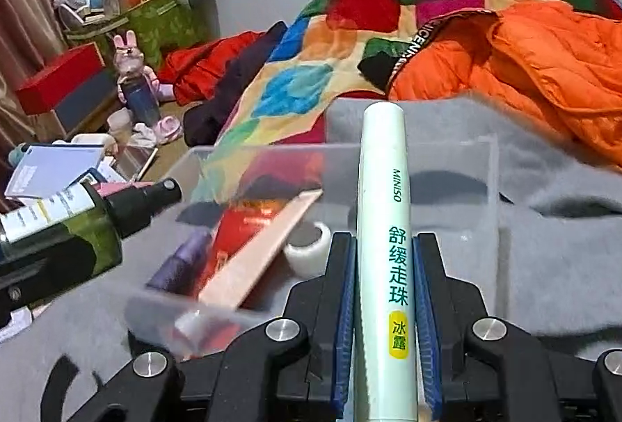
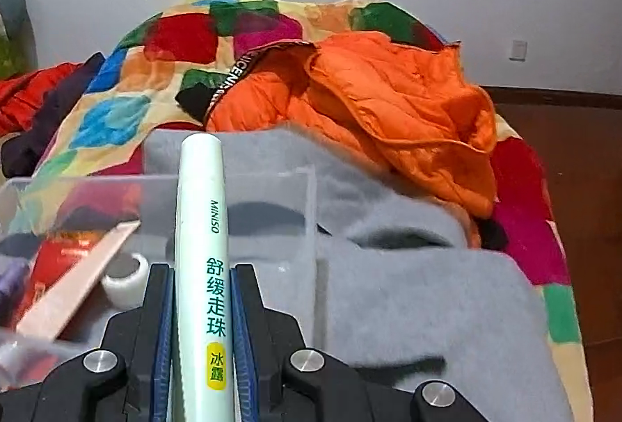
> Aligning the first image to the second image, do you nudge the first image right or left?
left
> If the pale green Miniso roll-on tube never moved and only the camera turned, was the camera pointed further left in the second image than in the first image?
no
